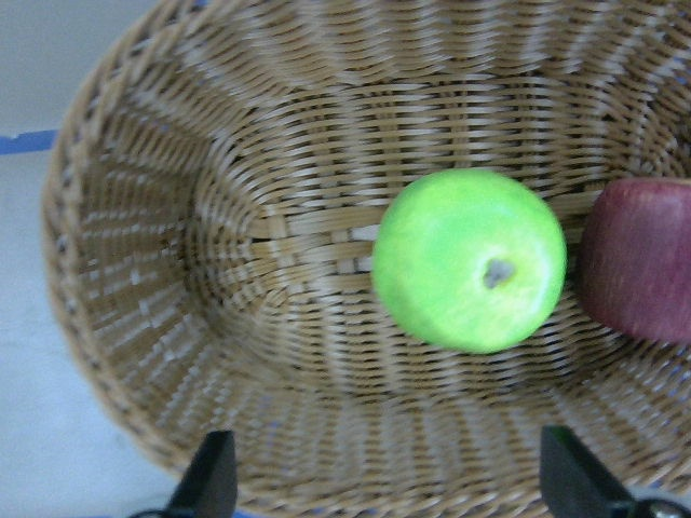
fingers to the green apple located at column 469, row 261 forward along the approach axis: 3 centimetres
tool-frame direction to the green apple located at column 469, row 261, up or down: up
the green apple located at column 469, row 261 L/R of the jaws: right
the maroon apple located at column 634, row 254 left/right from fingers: 10 centimetres right
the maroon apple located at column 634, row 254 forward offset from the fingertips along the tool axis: 5 centimetres
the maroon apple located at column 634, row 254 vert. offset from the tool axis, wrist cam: 5 centimetres up
